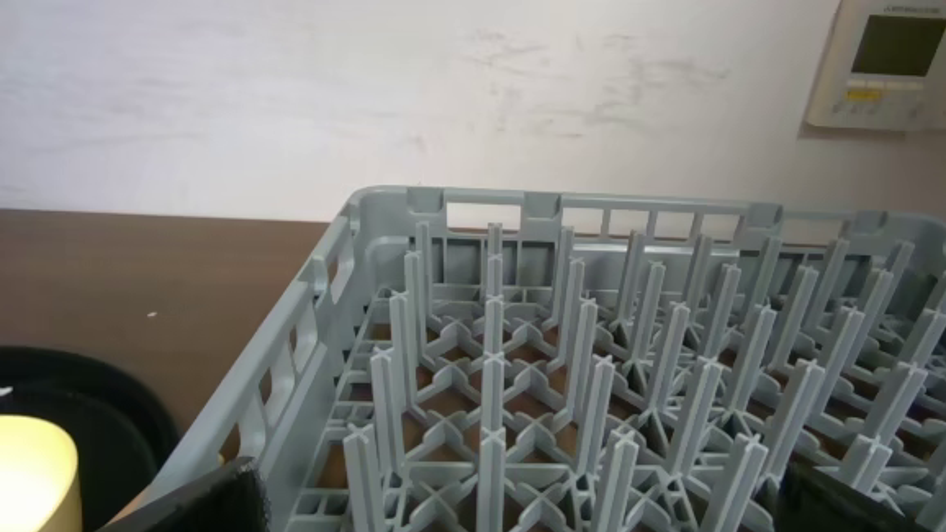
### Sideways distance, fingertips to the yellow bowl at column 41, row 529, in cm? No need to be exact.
19 centimetres left.

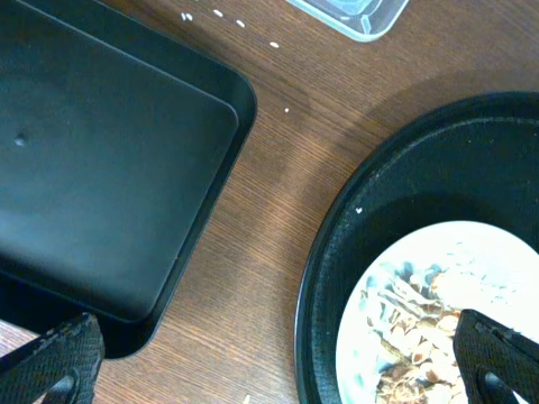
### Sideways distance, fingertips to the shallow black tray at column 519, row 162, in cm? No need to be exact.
19 centimetres right.

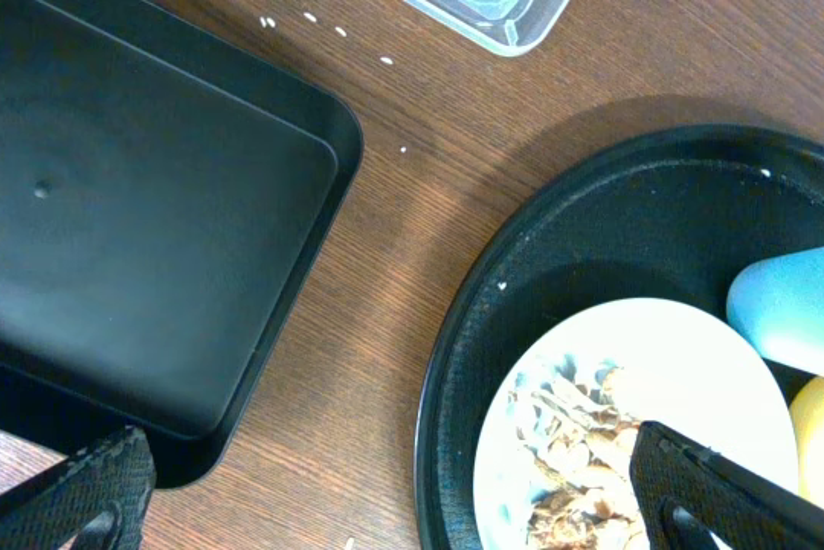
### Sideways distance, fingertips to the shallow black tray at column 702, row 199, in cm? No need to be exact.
18 centimetres right.

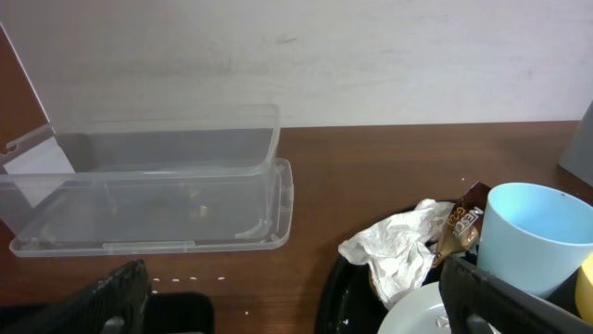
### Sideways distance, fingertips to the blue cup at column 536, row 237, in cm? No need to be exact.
17 centimetres right.

